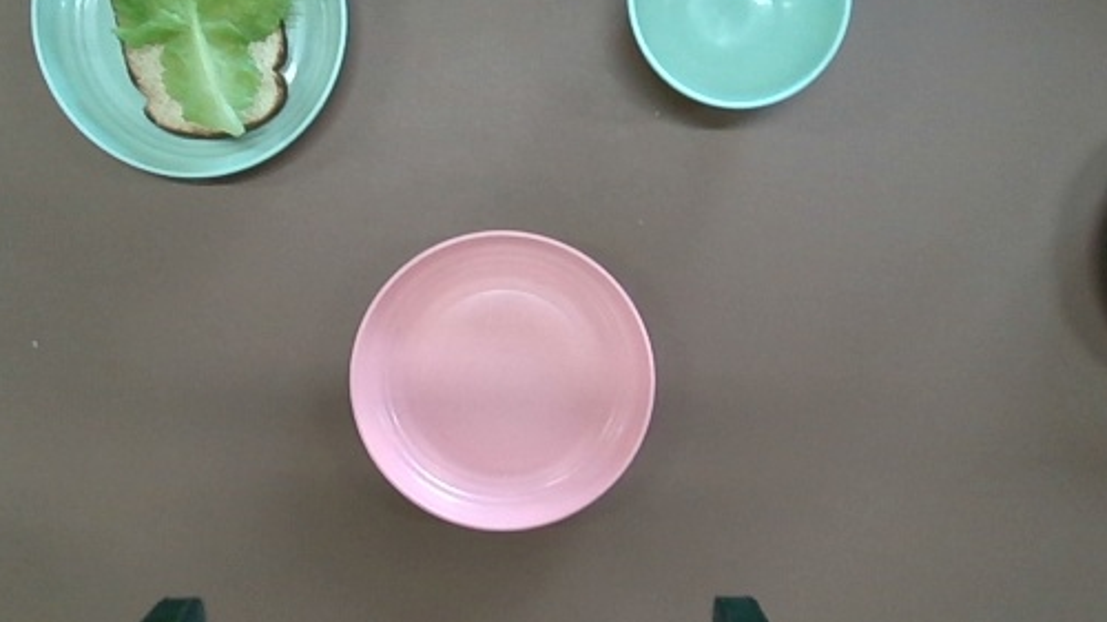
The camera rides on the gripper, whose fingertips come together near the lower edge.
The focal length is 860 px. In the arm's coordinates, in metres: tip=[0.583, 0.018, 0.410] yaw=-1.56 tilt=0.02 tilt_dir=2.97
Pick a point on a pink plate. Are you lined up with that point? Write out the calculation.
Pink plate: pixel (501, 355)
Spot straight below the gripper: (504, 316)
Error right in the image: about -0.002 m
Error up in the image: about -0.026 m
Image right, in the arm's axes = (cos(yaw), sin(yaw)) = (cos(-1.56), sin(-1.56)) = (0.011, -1.000)
Image up, in the arm's axes = (-sin(yaw), cos(yaw)) = (1.000, 0.011)
Move = error right * image right + error up * image up = -0.002 * (0.011, -1.000) + (-0.026) * (1.000, 0.011) = (-0.026, 0.002) m
New position = tip + move = (0.583, 0.018) + (-0.026, 0.002) = (0.557, 0.020) m
Length of the move = sqrt((-0.026)^2 + 0.002^2) = 0.026 m
Lined up (within 0.02 m)? 0.026 >= 0.02, so no
